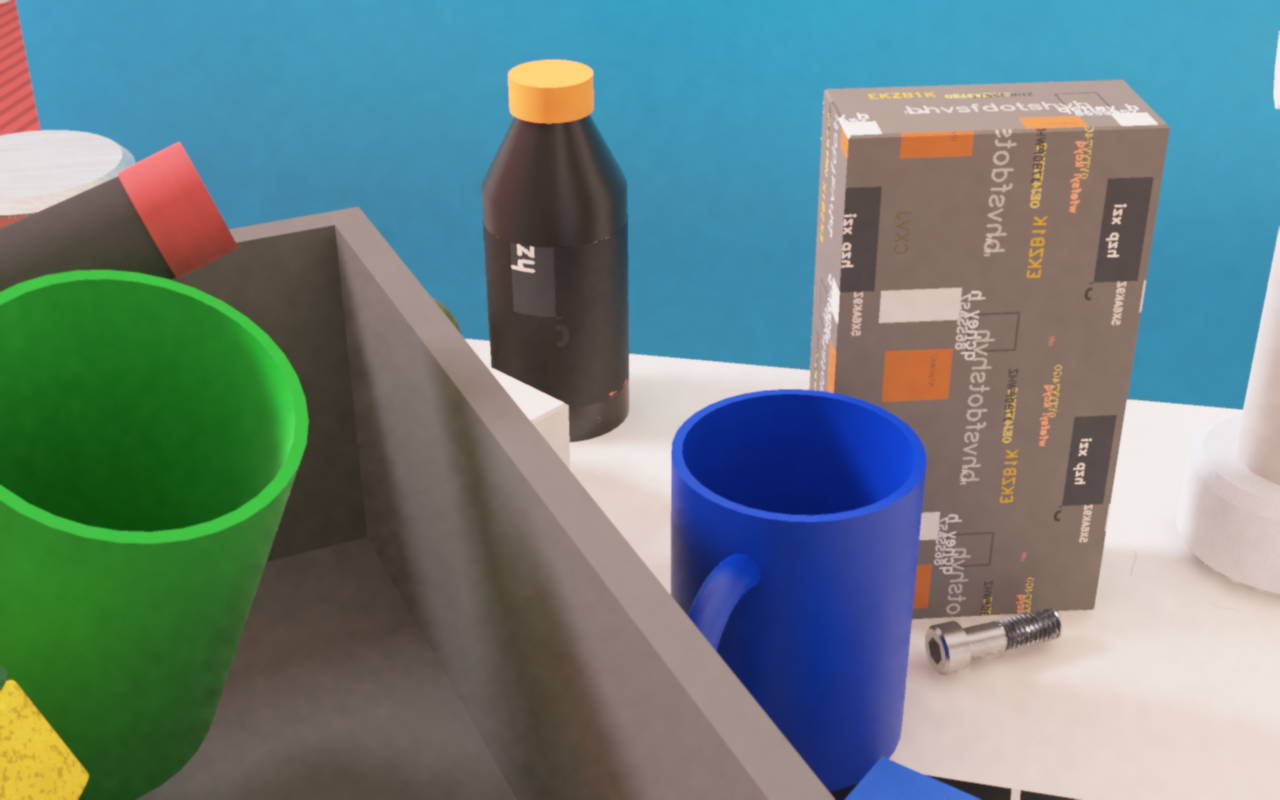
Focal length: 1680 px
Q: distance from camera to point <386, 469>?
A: 20.9 inches
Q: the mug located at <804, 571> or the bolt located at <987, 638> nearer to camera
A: the mug
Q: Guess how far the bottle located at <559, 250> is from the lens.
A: 23.7 inches
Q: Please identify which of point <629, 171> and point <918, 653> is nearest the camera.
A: point <918, 653>
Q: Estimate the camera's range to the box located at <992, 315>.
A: 19.3 inches
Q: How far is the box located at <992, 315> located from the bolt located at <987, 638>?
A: 4.0 inches
